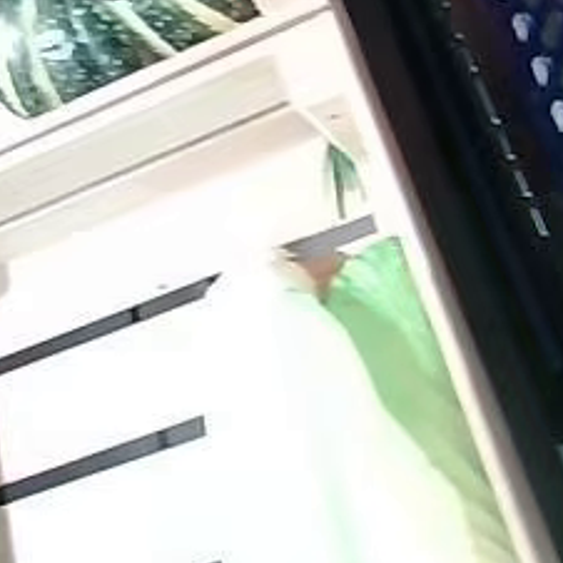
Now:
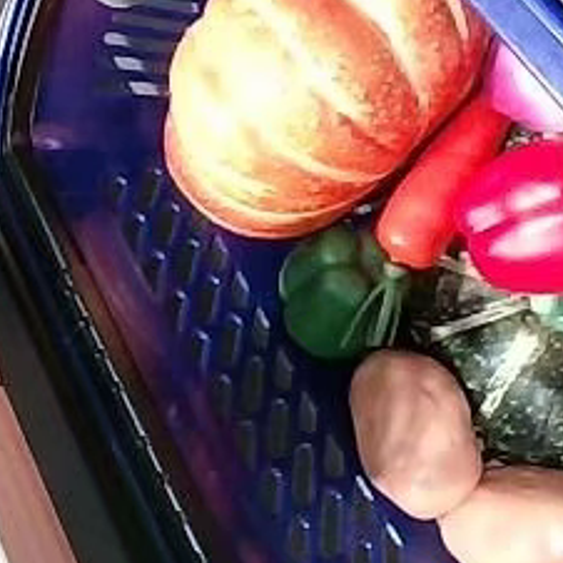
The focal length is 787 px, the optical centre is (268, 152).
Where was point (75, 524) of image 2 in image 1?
[443, 172]
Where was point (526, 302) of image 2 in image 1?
out of view
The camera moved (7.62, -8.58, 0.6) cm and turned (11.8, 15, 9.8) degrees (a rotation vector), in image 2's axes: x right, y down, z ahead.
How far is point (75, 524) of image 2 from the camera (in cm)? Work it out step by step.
Match in image 1: (443, 172)
Lens distortion: small
Corrected for the turn = (443, 172) rotated by (-11.8, -15, -9.8) degrees = (251, 322)
Shift in y = 322 - 524 = -202 px
Pixels from centre = 322 - 152 = 170 px
Depth = (focal length × move down - pixels from centre × move ahead) / shift = (787 × (-8.58) - 170 × 0.6) / (-202) = (-6752.46 - 102) / (-202) = -6854.46 / (-202) = 33.9 cm
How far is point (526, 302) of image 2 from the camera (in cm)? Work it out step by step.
Match in image 1: out of view, so can't triangulate
Depth ≈ 48.0 cm
